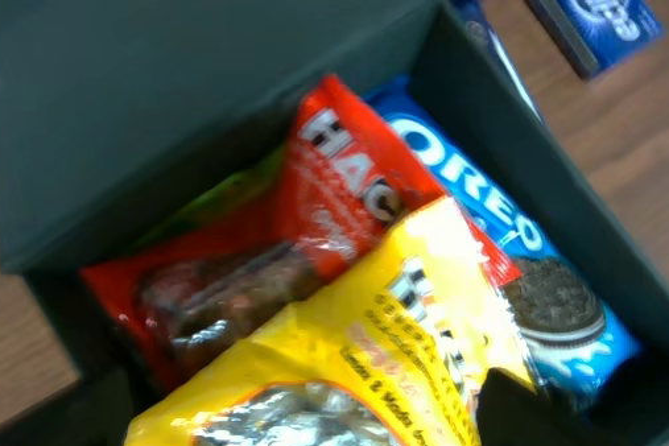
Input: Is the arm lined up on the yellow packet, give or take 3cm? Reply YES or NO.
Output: NO
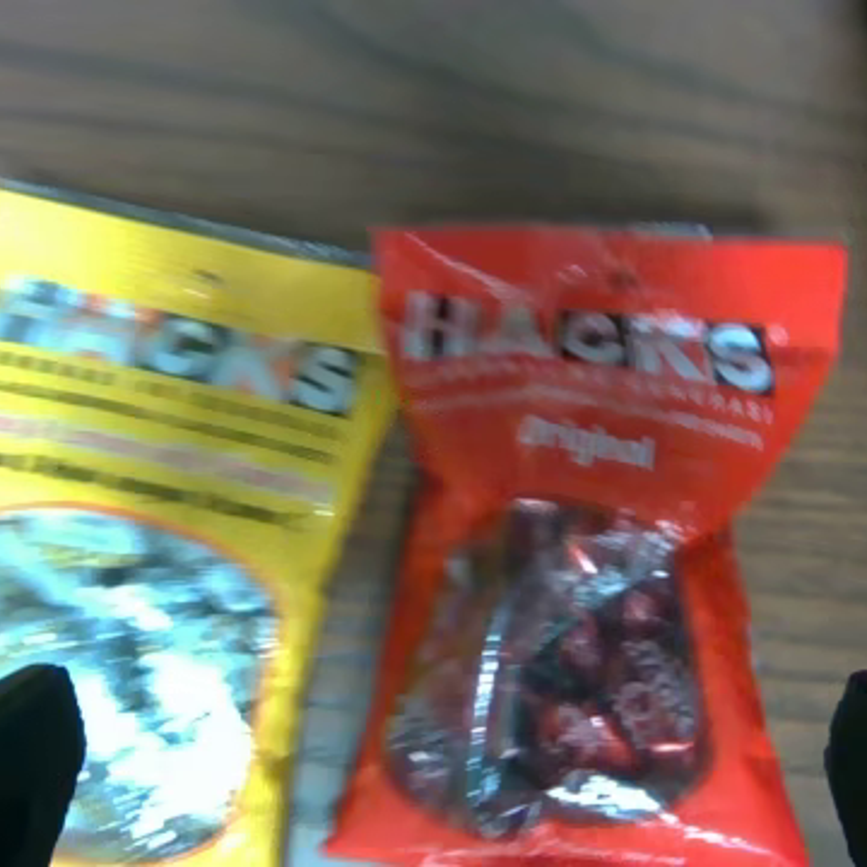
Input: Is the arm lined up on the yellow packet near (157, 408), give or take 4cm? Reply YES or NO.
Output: NO
